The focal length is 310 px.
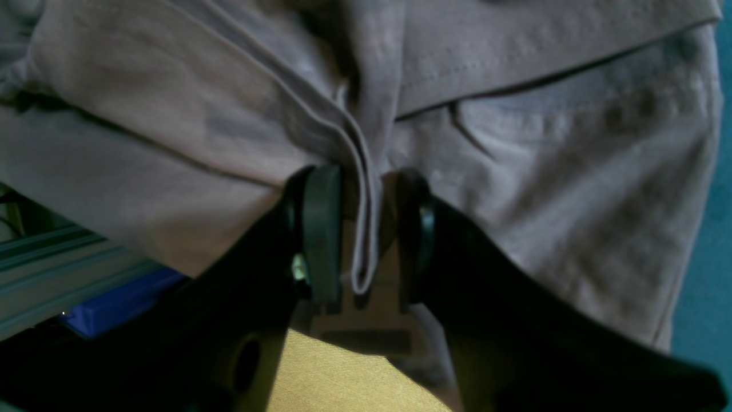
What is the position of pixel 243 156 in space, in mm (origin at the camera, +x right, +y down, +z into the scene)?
(-43, -17, 110)

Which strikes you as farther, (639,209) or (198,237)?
(198,237)

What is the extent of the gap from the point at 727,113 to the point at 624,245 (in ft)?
0.144

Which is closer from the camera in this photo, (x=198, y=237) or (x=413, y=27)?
(x=413, y=27)

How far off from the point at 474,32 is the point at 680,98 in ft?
0.168

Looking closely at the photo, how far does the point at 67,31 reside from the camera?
11.3 cm

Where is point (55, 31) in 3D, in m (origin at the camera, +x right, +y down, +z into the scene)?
(-0.116, -0.065, 0.114)

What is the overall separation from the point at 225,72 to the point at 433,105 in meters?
0.070

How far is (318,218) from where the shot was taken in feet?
0.268

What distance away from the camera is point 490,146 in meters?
0.088

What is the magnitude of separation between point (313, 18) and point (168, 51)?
5.4cm

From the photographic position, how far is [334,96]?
96 mm

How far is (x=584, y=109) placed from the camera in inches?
3.22

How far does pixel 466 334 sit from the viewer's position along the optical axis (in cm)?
7.4

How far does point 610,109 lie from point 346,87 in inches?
2.81

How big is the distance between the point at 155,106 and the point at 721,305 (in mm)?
199

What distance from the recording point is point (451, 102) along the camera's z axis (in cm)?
8.9

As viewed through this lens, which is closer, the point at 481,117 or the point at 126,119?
the point at 481,117

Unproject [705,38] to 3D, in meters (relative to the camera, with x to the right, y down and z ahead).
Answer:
(0.083, -0.041, 0.075)

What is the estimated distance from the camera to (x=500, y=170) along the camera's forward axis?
0.089 m

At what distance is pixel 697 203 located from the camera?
0.077 metres
